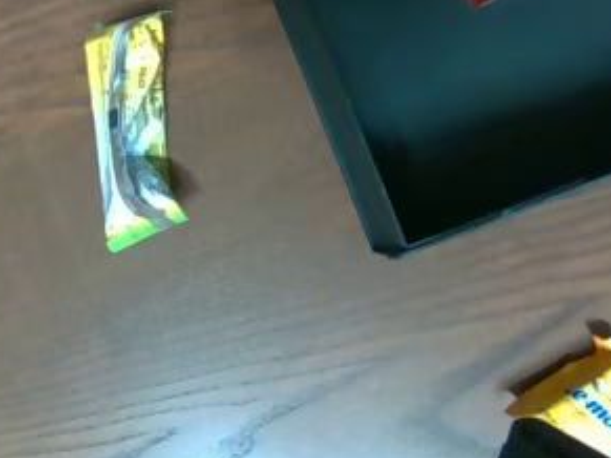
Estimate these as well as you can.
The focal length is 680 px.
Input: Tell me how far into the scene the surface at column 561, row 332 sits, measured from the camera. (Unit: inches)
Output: 15
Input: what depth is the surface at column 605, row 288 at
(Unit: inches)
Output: 15
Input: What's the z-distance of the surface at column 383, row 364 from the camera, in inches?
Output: 15
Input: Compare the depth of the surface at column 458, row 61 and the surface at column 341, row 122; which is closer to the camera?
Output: surface at column 341, row 122
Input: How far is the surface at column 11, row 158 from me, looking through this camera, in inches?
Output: 14
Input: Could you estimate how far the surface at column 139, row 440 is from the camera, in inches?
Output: 14
